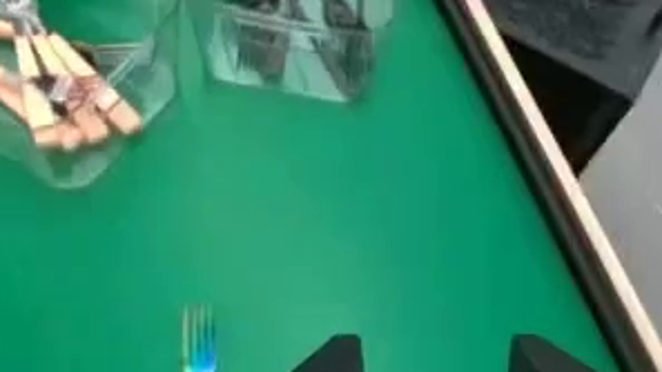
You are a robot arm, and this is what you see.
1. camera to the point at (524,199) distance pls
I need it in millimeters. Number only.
630
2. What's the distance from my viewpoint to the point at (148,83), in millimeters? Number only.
641
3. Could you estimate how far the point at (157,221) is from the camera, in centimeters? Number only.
58.6
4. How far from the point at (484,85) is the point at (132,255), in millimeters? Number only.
354
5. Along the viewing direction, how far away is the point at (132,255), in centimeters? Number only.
56.9
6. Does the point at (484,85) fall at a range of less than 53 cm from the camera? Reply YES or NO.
NO
